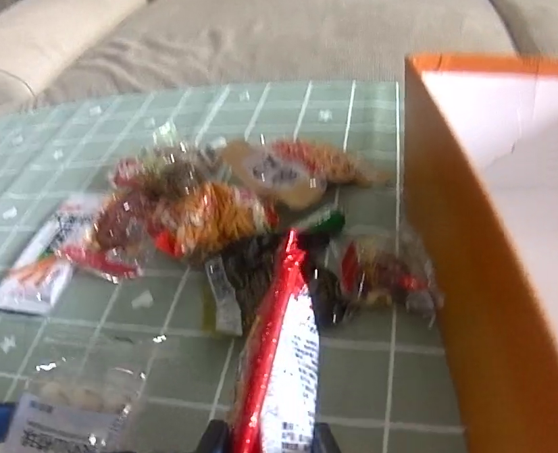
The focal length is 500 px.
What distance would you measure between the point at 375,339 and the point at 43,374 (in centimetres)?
21.3

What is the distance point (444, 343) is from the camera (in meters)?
0.273

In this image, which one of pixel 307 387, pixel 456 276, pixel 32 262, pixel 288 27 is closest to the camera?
pixel 307 387

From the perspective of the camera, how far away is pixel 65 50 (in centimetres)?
83.3

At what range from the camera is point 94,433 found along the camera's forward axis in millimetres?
183

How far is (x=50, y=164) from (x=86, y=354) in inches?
11.08

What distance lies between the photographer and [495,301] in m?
0.189

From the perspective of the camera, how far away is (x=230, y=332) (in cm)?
30.0

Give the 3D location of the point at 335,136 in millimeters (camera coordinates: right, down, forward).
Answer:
(52, -84, 463)

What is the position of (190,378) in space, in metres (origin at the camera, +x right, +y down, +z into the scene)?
(-0.052, 0.087, 0.282)

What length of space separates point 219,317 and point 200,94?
347 mm

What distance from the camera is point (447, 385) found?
0.257m

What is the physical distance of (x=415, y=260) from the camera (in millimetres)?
292

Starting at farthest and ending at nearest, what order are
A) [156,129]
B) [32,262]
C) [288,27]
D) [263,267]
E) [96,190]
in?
[288,27] → [156,129] → [96,190] → [32,262] → [263,267]

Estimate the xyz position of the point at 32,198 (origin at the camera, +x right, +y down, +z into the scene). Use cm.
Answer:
(-24.1, -3.5, 46.0)

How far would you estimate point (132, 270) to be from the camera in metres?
0.354

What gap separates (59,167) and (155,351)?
289mm

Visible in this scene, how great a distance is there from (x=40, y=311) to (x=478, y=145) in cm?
34.1

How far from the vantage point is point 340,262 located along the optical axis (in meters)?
0.301

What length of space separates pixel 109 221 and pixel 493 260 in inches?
11.60

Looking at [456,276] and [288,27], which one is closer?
[456,276]

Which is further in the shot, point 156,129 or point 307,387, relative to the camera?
point 156,129
